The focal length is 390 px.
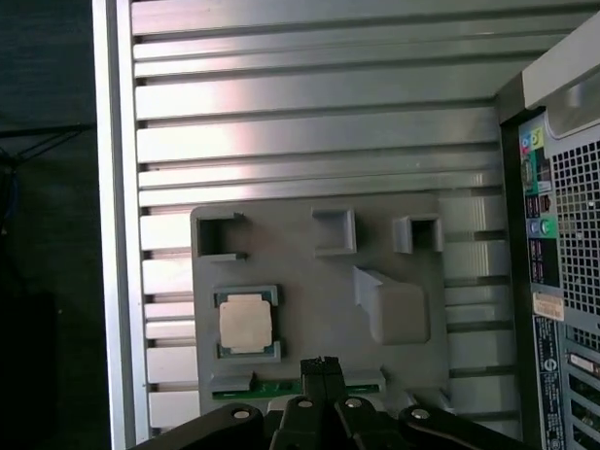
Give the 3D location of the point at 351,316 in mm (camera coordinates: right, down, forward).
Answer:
(45, 79, 335)

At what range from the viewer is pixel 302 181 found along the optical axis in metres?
0.346

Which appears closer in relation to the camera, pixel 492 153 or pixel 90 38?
pixel 492 153

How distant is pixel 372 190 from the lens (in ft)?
1.127

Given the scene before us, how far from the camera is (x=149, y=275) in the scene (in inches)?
13.69

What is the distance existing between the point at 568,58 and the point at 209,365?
1.141 feet

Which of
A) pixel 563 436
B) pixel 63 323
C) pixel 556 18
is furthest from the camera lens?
pixel 63 323

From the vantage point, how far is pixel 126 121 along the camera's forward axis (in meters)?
0.352

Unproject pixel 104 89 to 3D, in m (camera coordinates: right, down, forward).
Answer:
(-0.181, -0.125, 0.353)

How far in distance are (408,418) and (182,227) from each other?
0.931 feet

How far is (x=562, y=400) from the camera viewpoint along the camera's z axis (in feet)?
1.038

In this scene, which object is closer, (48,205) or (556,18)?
(556,18)

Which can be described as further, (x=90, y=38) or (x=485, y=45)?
(x=90, y=38)

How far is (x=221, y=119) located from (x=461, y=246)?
0.243m

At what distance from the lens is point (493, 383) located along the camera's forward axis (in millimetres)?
335

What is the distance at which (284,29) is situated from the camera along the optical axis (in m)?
0.351

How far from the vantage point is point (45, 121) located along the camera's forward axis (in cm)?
124.3

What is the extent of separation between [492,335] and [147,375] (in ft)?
1.017

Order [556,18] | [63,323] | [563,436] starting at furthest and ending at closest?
[63,323] → [556,18] → [563,436]

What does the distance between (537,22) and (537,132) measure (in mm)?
122

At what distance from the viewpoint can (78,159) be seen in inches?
47.94

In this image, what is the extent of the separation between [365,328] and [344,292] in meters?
0.037

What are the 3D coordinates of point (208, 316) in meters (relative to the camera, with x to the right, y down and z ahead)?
(-0.080, 0.080, 0.337)
